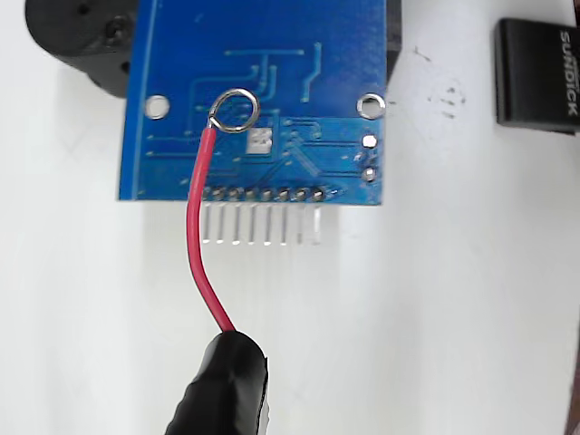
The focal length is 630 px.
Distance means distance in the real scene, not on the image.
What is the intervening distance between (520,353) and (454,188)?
0.276ft

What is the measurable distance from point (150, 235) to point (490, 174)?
0.158 metres

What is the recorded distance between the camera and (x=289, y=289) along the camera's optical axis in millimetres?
277

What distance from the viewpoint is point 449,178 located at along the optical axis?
0.907 ft

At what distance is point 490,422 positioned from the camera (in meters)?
0.271

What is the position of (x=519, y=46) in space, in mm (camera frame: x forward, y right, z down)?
(265, 99, -81)

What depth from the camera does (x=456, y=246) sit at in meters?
0.275

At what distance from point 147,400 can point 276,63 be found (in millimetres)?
170

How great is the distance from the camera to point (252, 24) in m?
0.203

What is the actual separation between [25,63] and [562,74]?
0.270 metres

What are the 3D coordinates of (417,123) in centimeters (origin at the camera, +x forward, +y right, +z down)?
(27.8, 5.0, -4.4)

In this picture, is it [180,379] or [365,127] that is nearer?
[365,127]

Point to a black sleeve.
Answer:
(220,385)

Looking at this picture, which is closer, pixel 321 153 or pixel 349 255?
pixel 321 153

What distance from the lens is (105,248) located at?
28.1 cm

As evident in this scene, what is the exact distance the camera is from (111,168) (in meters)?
0.283

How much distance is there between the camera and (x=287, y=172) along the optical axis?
0.199m
